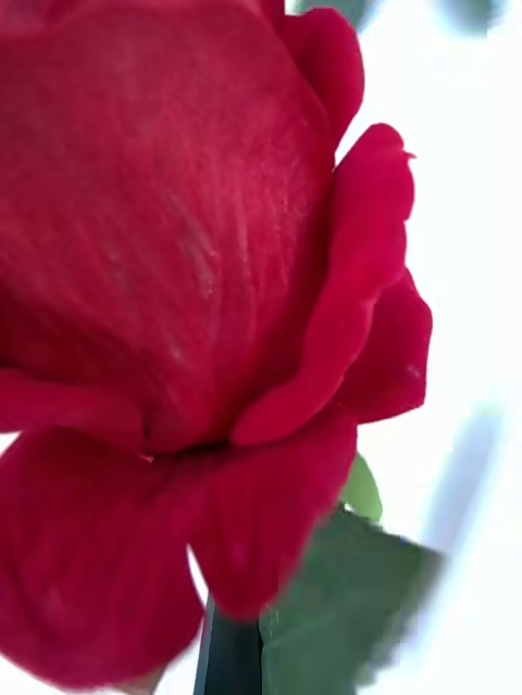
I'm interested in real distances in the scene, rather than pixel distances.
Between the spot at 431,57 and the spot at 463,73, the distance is 1.6 centimeters.
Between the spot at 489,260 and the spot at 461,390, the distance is 6.5 centimeters.
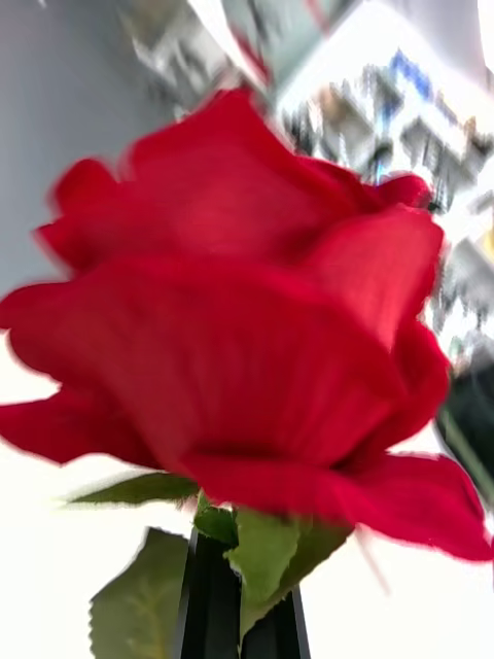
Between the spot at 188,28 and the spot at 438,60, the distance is 295.7 centimeters.
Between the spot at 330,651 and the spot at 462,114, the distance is 572.2 centimeters.
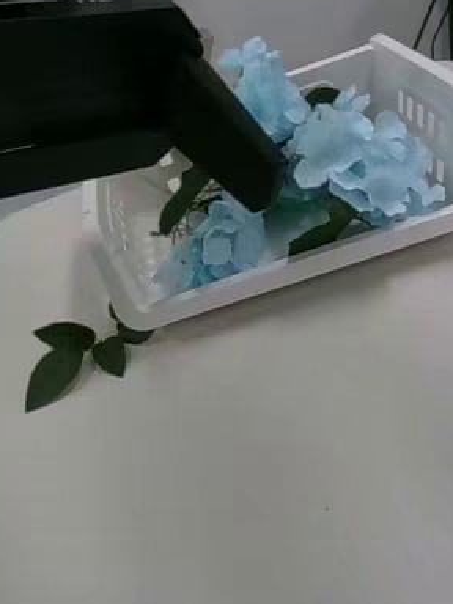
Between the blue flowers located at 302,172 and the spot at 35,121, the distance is 37.0 centimeters.
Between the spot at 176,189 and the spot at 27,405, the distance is 34.1 centimeters.
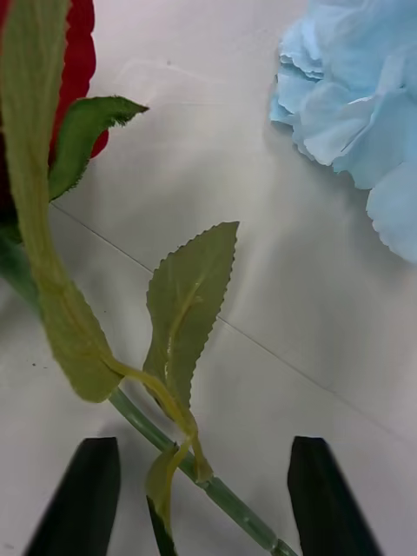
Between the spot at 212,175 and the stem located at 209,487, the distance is 11.3 centimeters.
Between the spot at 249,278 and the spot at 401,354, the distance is 7.7 centimeters.
